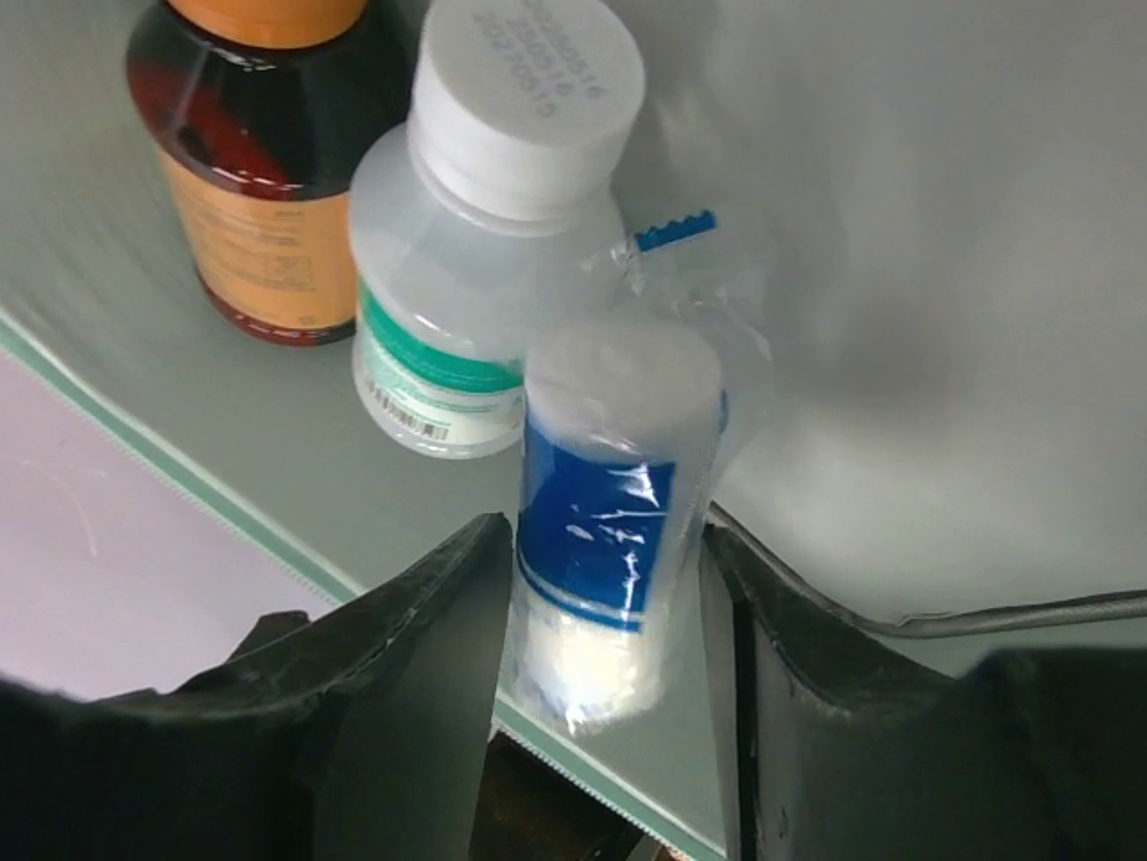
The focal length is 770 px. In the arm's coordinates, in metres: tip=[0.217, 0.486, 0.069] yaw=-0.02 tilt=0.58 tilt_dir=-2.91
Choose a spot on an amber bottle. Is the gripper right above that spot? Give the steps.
Amber bottle: at (267, 79)
Where the gripper would land: (606, 518)
Offset right in the image ≈ -0.061 m
Offset up in the image ≈ 0.068 m
Image right, in the arm's axes = (cos(yaw), sin(yaw)) = (cos(-0.02), sin(-0.02)) = (1.000, -0.020)
Image up, in the arm's axes = (-sin(yaw), cos(yaw)) = (0.020, 1.000)
Move = offset right * image right + offset up * image up = -0.061 * (1.000, -0.020) + 0.068 * (0.020, 1.000) = (-0.060, 0.069) m
New position = tip + move = (0.217, 0.486) + (-0.060, 0.069) = (0.157, 0.555) m
Length of the move = sqrt((-0.060)^2 + 0.069^2) = 0.091 m
Lined up (within 0.02 m)? 0.091 >= 0.02, so no
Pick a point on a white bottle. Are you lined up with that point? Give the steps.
White bottle: at (484, 214)
Where the gripper would land: (606, 518)
Offset right in the image ≈ -0.019 m
Offset up in the image ≈ 0.064 m
Image right, in the arm's axes = (cos(yaw), sin(yaw)) = (cos(-0.02), sin(-0.02)) = (1.000, -0.020)
Image up, in the arm's axes = (-sin(yaw), cos(yaw)) = (0.020, 1.000)
Move = offset right * image right + offset up * image up = -0.019 * (1.000, -0.020) + 0.064 * (0.020, 1.000) = (-0.018, 0.064) m
New position = tip + move = (0.217, 0.486) + (-0.018, 0.064) = (0.199, 0.550) m
Length of the move = sqrt((-0.018)^2 + 0.064^2) = 0.066 m
Lined up (within 0.02 m)? 0.066 >= 0.02, so no
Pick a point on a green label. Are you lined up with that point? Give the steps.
Green label: at (452, 372)
Where the gripper would land: (606, 518)
Offset right in the image ≈ -0.029 m
Offset up in the image ≈ 0.029 m
Image right, in the arm's axes = (cos(yaw), sin(yaw)) = (cos(-0.02), sin(-0.02)) = (1.000, -0.020)
Image up, in the arm's axes = (-sin(yaw), cos(yaw)) = (0.020, 1.000)
Move = offset right * image right + offset up * image up = -0.029 * (1.000, -0.020) + 0.029 * (0.020, 1.000) = (-0.028, 0.030) m
New position = tip + move = (0.217, 0.486) + (-0.028, 0.030) = (0.189, 0.516) m
Length of the move = sqrt((-0.028)^2 + 0.030^2) = 0.041 m
Lined up (within 0.02 m)? 0.041 >= 0.02, so no
